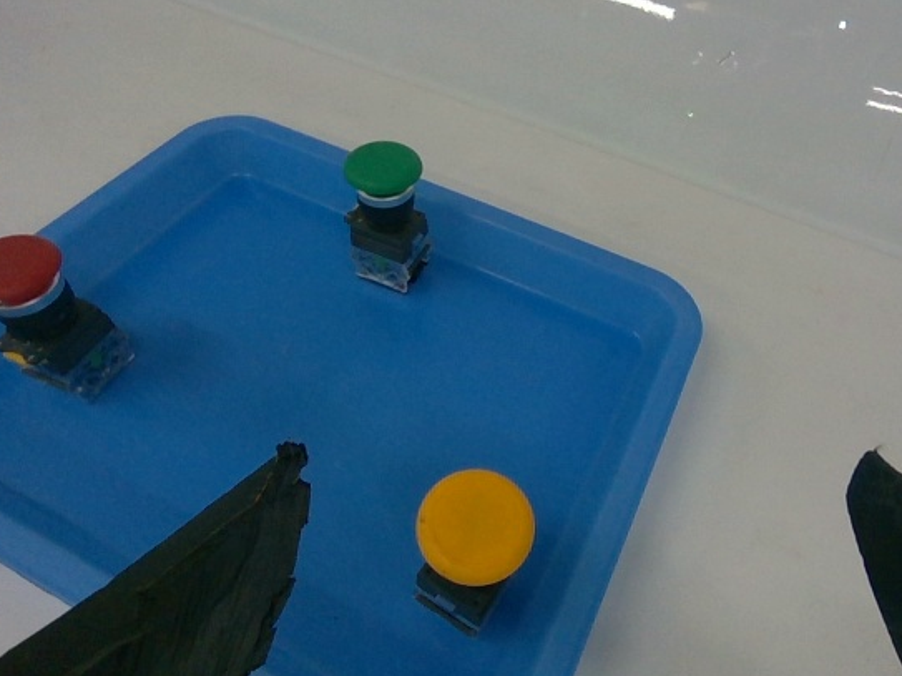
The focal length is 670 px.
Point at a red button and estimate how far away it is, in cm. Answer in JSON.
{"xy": [17, 266], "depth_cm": 26.3}
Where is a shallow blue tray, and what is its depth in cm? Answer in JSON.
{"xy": [534, 357], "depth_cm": 35.1}
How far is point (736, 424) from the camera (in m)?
0.338
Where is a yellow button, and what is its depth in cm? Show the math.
Position in the image: (475, 515)
Edges: (417, 527), (534, 527)
Size in pixels = 534 - 417 = 117 px
Real size: about 3.7 cm
Distance from the camera = focal length * real size / size in pixels = 670 * 3.7 / 117 = 21.2 cm
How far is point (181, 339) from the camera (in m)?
0.337
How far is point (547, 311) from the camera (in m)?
0.372
